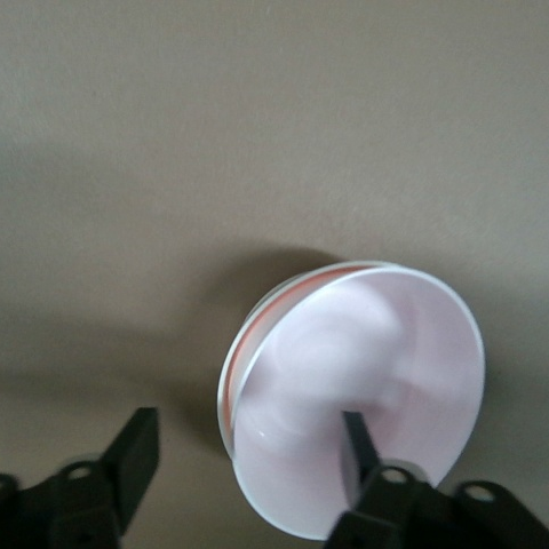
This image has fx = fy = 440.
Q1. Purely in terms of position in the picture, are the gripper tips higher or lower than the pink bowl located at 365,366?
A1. lower

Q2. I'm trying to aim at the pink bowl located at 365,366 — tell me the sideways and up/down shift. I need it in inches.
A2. right 2 inches / up 0 inches

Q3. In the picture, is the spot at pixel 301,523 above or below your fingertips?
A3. below

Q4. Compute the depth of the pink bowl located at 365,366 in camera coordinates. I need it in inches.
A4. 9 inches

